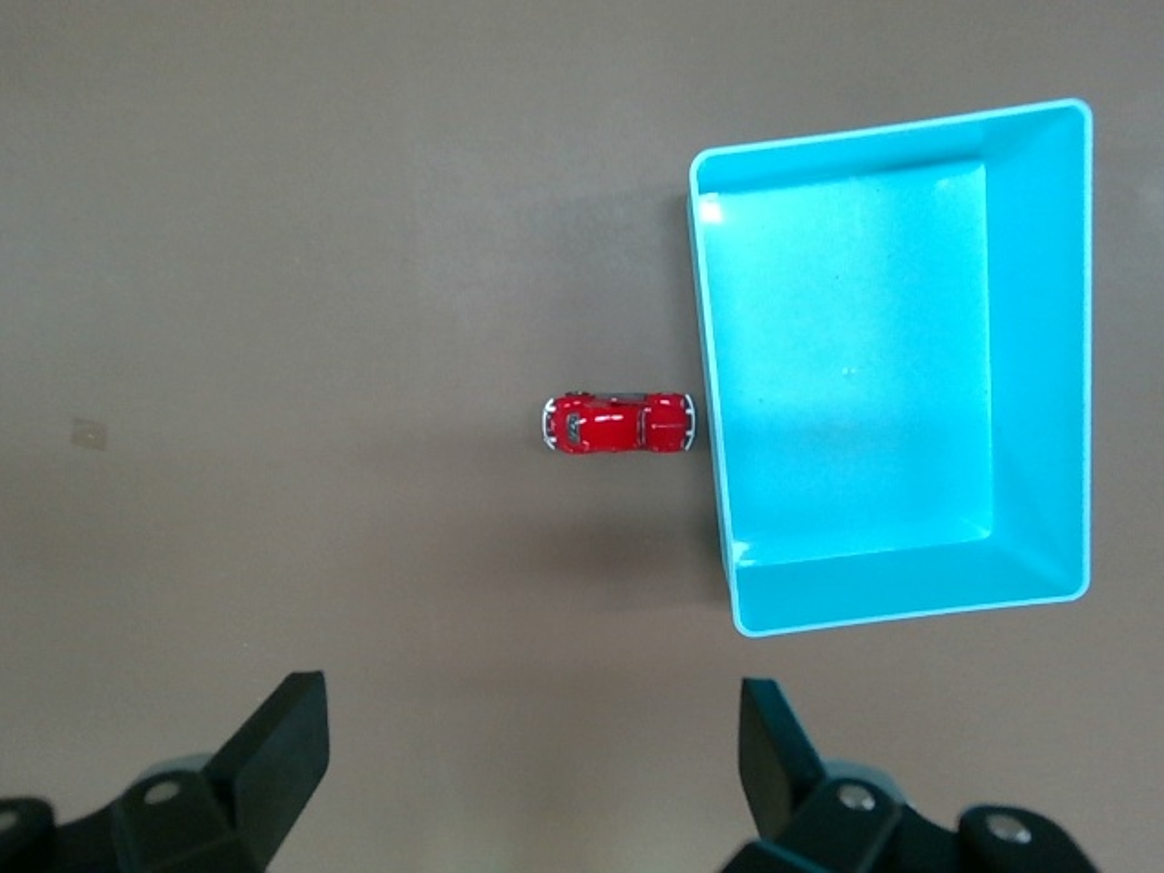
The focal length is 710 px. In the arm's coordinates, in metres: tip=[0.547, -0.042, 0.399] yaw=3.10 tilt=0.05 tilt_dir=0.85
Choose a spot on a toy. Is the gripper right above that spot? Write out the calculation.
Toy: at (584, 422)
Spot straight below the gripper: (583, 442)
Gap right in the picture ≈ 0.001 m
Gap up in the picture ≈ 0.015 m
Picture right, in the arm's axes = (cos(yaw), sin(yaw)) = (cos(3.10), sin(3.10)) = (-0.999, 0.042)
Picture up, in the arm's axes = (-sin(yaw), cos(yaw)) = (-0.042, -0.999)
Move = gap right * picture right + gap up * picture up = 0.001 * (-0.999, 0.042) + 0.015 * (-0.042, -0.999) = (-0.002, -0.015) m
New position = tip + move = (0.547, -0.042) + (-0.002, -0.015) = (0.545, -0.057) m
Distance to move = sqrt((-0.002)^2 + (-0.015)^2) = 0.015 m
Lined up (within 0.02 m)? 0.015 < 0.02, so yes
